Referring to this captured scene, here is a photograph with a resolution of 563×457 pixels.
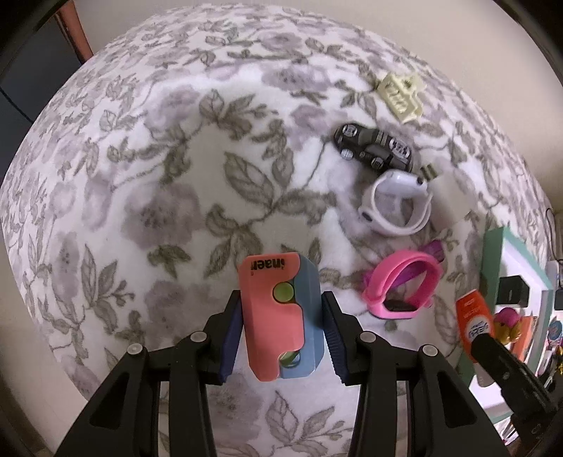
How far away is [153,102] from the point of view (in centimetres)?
17.2

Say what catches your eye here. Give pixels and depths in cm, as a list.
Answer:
- cream clip (401, 93): 15.7 cm
- black toy car (373, 144): 14.6 cm
- pink-and-blue plastic block (278, 323): 10.2 cm
- floral blanket (158, 197): 15.2 cm
- pink watch (401, 285): 14.9 cm
- white watch (398, 200): 16.3 cm

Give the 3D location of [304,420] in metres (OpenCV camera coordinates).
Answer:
(0.019, 0.139, 0.124)

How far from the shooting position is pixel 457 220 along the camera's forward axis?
0.135 metres

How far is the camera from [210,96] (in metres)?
0.174

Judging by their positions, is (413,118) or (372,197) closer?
(372,197)

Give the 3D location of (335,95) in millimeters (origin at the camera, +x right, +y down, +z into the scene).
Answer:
(57, -153, 183)

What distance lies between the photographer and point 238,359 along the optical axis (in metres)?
0.132

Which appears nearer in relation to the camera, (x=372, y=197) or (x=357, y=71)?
(x=372, y=197)

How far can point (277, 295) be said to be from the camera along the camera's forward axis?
4.07 inches

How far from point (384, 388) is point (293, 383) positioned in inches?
3.97

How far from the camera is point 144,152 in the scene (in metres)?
0.160

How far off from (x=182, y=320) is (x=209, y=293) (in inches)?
1.17

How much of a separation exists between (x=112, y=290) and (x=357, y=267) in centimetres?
19.5

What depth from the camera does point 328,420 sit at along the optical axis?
0.407ft

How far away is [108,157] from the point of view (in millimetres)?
157

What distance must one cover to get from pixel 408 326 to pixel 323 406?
0.093 metres

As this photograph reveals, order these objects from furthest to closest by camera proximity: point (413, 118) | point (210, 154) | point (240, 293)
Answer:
1. point (413, 118)
2. point (210, 154)
3. point (240, 293)
